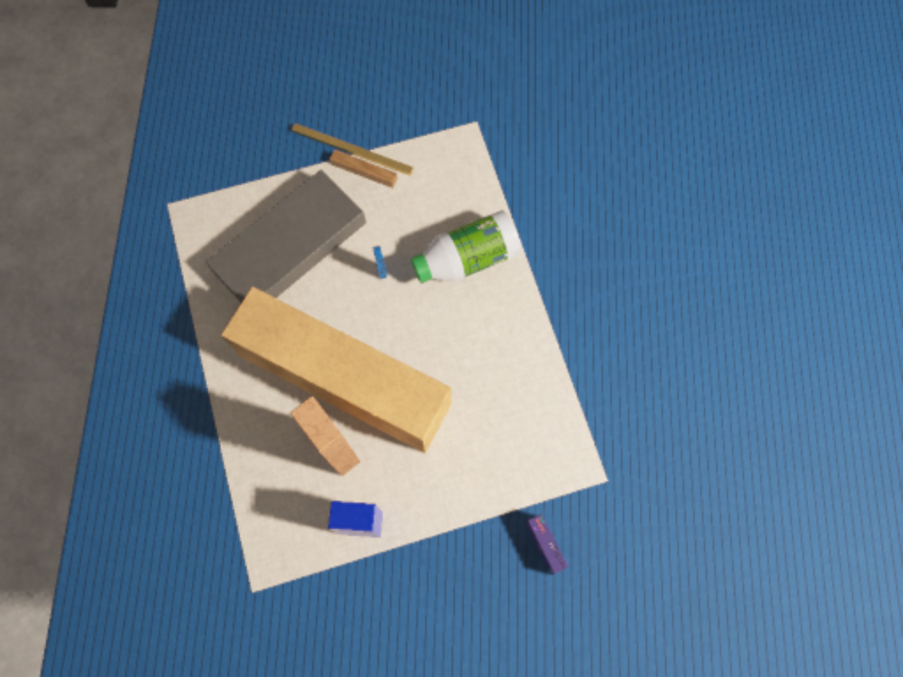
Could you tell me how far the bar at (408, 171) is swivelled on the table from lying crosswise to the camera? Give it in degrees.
Approx. 23°
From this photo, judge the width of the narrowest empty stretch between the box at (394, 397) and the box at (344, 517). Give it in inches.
Approx. 2.8 inches
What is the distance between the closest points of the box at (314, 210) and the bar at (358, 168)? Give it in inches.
Approx. 0.9 inches
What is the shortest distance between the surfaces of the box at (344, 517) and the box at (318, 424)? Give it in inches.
Approx. 1.3 inches
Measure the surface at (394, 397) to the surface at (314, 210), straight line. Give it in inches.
Approx. 9.6 inches
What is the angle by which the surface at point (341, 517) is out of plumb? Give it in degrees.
Approx. 90°
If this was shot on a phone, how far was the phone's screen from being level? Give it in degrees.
Approx. 18°
